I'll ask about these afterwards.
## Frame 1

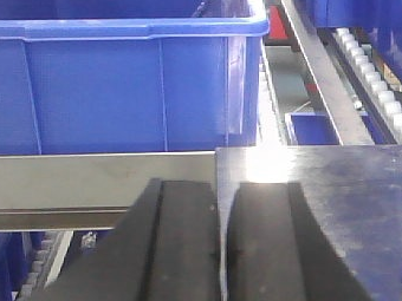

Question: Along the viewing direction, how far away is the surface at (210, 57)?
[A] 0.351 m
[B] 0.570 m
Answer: [B] 0.570 m

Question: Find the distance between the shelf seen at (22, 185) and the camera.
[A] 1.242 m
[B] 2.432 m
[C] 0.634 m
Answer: [C] 0.634 m

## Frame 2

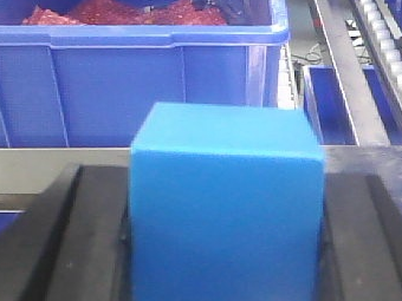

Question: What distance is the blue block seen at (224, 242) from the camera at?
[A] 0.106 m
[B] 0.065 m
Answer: [A] 0.106 m

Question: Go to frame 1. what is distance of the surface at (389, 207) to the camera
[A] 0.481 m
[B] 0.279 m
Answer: [A] 0.481 m

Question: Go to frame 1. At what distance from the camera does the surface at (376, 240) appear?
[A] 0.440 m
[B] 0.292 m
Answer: [A] 0.440 m

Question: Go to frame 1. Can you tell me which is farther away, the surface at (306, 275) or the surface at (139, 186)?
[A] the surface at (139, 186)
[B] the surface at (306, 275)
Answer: [A] the surface at (139, 186)

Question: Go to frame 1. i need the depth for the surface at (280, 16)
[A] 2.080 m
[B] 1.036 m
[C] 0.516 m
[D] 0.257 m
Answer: [B] 1.036 m

